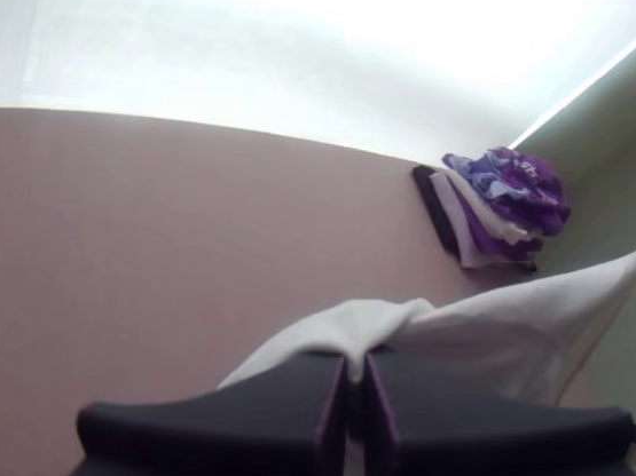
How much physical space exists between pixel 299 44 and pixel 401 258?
0.357 metres

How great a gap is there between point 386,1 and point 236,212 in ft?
1.310

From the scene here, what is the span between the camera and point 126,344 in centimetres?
28.3

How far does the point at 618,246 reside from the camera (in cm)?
143.3

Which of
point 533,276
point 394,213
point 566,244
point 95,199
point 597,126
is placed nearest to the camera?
point 95,199

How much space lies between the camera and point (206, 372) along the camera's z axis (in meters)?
0.309

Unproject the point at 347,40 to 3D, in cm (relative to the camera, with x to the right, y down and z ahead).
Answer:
(4.2, -31.5, 57.3)

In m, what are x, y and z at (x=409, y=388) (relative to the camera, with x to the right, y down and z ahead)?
(0.015, 0.025, 0.061)

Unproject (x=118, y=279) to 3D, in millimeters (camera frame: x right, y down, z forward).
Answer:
(-172, 35, 308)

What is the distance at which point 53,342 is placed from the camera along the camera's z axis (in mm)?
246

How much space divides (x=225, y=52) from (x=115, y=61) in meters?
0.158

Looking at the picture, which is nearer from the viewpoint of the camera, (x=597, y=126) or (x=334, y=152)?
(x=334, y=152)

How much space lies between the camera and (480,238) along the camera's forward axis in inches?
24.71

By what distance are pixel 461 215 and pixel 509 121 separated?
1.714 feet

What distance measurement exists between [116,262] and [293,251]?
7.83 inches

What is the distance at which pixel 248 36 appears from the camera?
0.501 m

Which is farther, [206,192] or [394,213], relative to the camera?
[394,213]

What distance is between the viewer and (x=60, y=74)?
1.355 feet

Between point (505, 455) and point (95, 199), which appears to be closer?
point (505, 455)

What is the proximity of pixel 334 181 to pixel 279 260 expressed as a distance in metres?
0.188

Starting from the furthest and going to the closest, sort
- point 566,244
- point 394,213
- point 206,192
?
point 566,244, point 394,213, point 206,192

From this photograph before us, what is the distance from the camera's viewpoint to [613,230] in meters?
1.476

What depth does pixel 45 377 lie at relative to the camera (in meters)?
0.228
